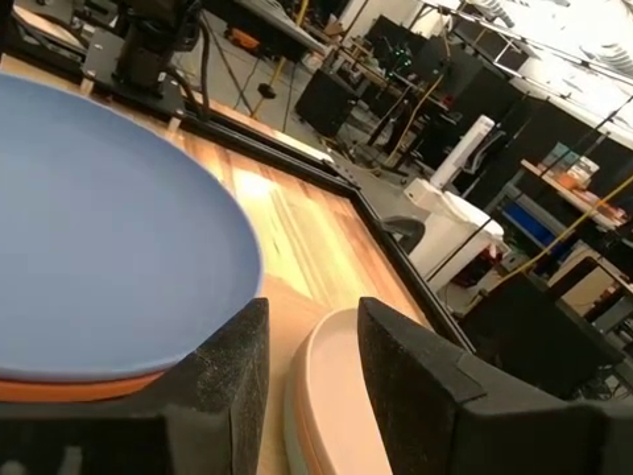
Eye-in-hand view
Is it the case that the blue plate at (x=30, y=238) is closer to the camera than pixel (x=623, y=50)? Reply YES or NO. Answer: YES
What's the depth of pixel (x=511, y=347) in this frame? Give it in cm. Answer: 219.2 cm
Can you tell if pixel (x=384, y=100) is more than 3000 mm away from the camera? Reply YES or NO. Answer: YES
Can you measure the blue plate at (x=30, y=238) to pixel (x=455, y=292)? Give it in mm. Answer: 2931 mm
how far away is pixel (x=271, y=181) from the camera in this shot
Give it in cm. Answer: 57.0 cm
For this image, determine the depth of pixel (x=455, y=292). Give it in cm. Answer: 291.3 cm
